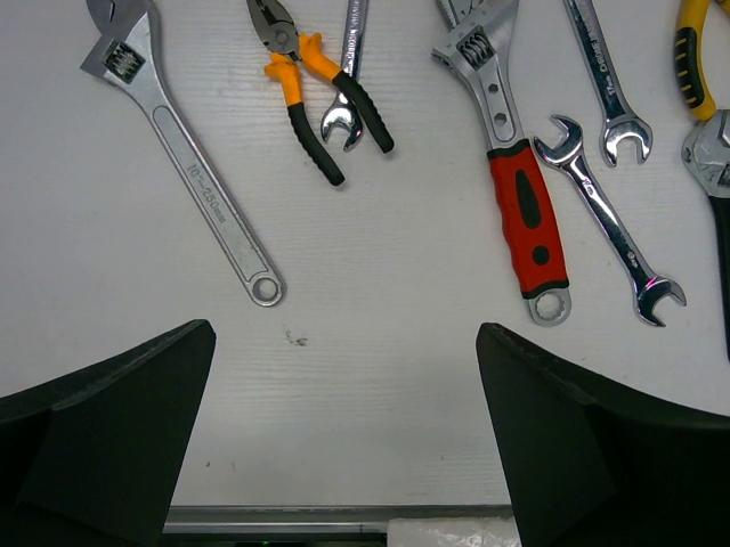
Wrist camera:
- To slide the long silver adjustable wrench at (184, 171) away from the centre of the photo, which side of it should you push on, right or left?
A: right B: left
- A: right
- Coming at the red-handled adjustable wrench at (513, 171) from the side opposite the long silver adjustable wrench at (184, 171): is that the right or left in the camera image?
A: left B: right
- B: right
